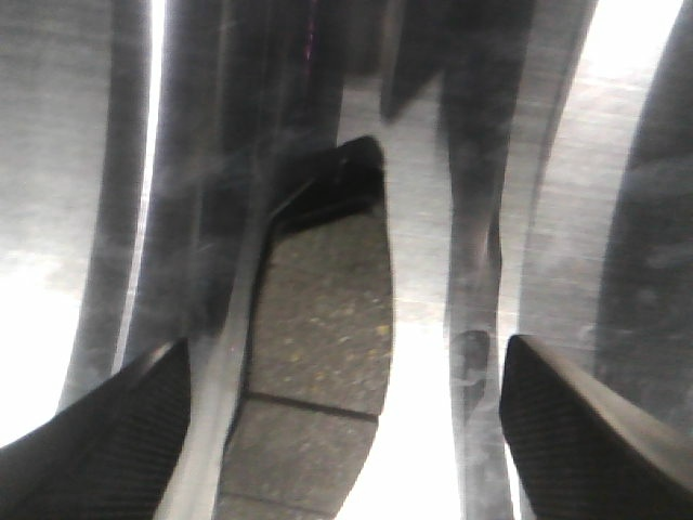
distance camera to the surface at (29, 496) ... 6 cm
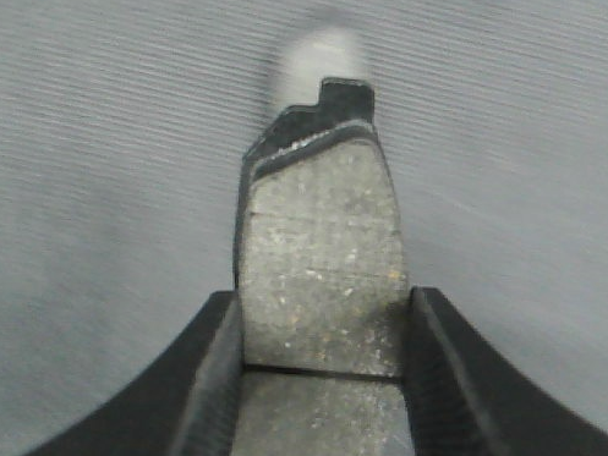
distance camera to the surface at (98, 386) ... 25 cm
